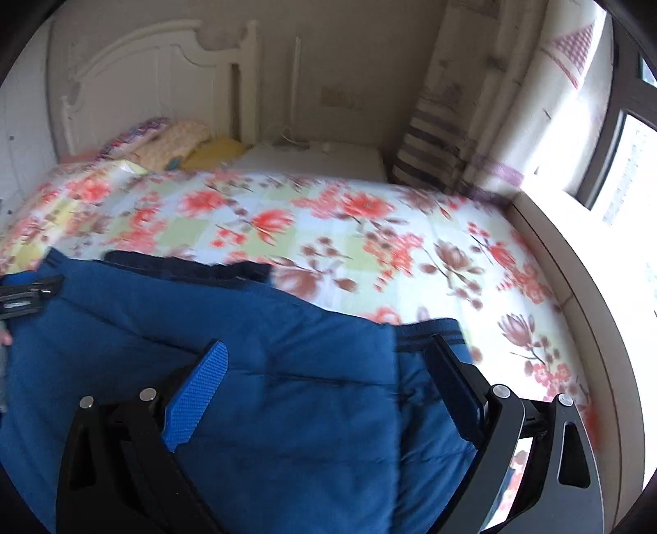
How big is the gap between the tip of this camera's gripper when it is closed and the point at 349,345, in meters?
0.016

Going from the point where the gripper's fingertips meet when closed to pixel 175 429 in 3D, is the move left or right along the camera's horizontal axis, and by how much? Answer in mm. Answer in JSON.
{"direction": "left", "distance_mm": 51}

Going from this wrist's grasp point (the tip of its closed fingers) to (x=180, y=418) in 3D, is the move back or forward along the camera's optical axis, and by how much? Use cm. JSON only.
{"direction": "back", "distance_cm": 6.6}

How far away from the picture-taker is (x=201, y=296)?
0.478 feet

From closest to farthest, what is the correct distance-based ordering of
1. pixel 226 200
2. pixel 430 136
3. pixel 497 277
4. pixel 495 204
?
pixel 497 277 < pixel 226 200 < pixel 495 204 < pixel 430 136

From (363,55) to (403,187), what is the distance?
2.480ft

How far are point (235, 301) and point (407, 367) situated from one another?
0.110 m

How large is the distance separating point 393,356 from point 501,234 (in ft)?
1.088

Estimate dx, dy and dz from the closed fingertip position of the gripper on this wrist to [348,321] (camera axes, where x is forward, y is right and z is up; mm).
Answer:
(22, 10, 6)

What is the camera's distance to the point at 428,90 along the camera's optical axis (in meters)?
0.586

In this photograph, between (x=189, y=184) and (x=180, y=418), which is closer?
(x=180, y=418)

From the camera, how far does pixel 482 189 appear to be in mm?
368

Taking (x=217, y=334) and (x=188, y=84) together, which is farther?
(x=188, y=84)

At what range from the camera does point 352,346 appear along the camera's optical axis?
5.51 inches

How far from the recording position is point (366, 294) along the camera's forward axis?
23.6cm

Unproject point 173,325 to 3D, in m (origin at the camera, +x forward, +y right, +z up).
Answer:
(0.135, -0.098, -0.034)

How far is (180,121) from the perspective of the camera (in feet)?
2.783

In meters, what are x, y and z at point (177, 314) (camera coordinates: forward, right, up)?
(0.138, -0.096, -0.027)

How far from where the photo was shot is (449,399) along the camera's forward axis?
0.081 metres

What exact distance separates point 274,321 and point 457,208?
1.188 ft

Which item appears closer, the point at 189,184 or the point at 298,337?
the point at 298,337

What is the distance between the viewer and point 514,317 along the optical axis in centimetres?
22.9

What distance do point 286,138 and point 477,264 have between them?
3.080 ft

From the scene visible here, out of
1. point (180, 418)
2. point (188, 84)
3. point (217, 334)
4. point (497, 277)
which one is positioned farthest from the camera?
point (188, 84)

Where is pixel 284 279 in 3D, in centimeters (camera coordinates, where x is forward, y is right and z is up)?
(24.0, -4.3, -0.8)

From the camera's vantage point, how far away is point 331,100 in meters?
0.859

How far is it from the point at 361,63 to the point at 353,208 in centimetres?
82.8
